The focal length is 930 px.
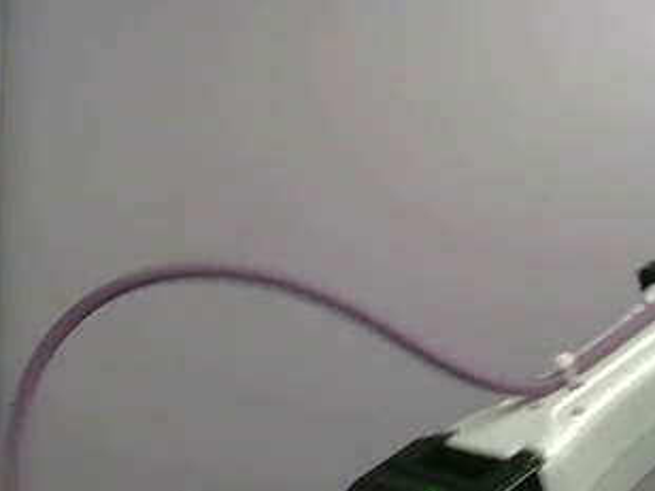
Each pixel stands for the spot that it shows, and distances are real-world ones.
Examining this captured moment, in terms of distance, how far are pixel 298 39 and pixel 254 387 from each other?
1.131ft

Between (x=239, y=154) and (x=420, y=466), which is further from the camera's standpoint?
(x=239, y=154)

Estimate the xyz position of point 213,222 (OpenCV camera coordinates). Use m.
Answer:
(-0.116, -0.022, 0.947)

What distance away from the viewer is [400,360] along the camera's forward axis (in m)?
0.872

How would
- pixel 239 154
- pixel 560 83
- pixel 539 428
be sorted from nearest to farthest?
1. pixel 539 428
2. pixel 560 83
3. pixel 239 154

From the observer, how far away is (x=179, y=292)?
0.959 metres

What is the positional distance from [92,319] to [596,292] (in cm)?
52.4

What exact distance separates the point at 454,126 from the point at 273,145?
181mm

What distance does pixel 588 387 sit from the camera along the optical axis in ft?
1.255

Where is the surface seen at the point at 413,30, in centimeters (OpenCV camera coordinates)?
(7.9, -19.6, 88.2)

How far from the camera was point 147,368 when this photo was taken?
0.968 meters

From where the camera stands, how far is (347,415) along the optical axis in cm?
88.8

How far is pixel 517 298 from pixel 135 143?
0.429 meters

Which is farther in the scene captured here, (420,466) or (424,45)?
(424,45)

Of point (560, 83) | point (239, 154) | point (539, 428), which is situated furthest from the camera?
point (239, 154)

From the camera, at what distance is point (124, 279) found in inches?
38.14

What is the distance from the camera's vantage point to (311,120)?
0.915 m

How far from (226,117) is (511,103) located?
283 mm

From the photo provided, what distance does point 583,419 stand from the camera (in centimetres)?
36.4

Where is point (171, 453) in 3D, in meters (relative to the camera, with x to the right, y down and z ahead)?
(-0.164, 0.219, 0.953)

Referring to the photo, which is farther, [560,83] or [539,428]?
[560,83]

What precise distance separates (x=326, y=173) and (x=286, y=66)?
11.3 cm

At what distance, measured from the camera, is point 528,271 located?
835 mm
